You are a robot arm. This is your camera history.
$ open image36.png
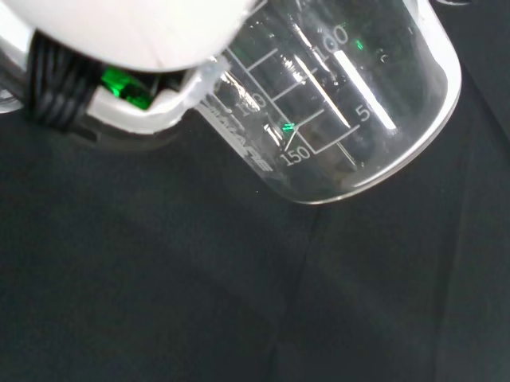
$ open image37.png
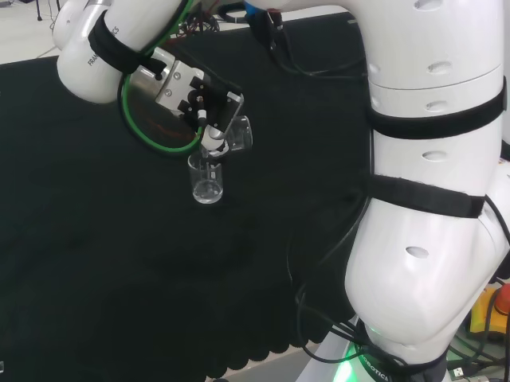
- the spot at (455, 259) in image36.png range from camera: 52.4 cm
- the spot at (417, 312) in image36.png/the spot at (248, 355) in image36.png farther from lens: the spot at (417, 312) in image36.png
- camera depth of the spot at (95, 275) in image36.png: 24.9 cm
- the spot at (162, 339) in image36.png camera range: 27.1 cm
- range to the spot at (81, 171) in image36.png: 24.9 cm
